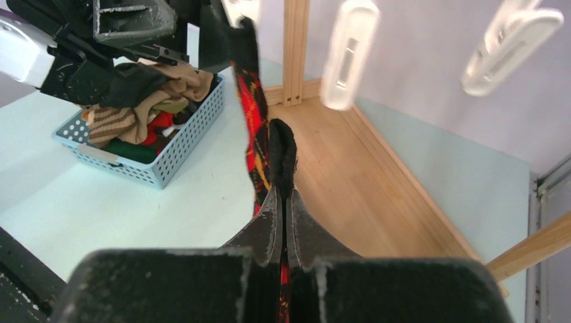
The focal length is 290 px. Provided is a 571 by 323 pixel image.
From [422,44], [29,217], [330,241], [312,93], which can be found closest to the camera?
[330,241]

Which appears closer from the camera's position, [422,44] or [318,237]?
[318,237]

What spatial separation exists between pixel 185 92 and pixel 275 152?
471mm

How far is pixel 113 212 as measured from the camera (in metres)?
0.515

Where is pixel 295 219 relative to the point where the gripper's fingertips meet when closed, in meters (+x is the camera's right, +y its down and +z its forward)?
(0.004, 0.003, -0.050)

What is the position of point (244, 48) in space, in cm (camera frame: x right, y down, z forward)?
(-2.4, -6.2, 15.9)

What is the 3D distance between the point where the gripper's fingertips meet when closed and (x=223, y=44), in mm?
234

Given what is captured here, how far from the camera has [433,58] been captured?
630mm

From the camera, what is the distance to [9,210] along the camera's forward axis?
0.504 metres

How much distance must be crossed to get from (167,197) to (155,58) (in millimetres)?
305

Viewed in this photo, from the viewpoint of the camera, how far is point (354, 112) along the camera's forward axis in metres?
0.674

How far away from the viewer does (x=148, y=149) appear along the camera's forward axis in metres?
0.530

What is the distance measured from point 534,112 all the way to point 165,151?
738 mm

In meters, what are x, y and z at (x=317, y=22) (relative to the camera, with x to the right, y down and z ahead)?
(0.073, -0.342, 0.711)

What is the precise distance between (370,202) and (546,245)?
1.156 feet

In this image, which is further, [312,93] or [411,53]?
[312,93]

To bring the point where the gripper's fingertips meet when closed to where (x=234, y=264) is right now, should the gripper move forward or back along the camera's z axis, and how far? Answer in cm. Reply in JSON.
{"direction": "back", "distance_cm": 11.7}

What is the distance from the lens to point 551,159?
0.637 meters

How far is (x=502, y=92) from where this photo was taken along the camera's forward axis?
0.601 meters

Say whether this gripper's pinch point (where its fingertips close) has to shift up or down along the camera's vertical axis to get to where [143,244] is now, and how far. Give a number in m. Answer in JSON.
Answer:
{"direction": "down", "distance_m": 0.122}

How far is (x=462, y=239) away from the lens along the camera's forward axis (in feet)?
1.550

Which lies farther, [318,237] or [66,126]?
[66,126]

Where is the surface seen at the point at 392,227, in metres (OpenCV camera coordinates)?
(0.190, 0.121, 0.528)

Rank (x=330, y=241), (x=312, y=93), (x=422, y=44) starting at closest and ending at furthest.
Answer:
(x=330, y=241)
(x=422, y=44)
(x=312, y=93)

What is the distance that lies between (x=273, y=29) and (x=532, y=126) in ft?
2.159

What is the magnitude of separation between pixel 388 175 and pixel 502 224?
0.761 ft

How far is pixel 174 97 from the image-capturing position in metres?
0.526
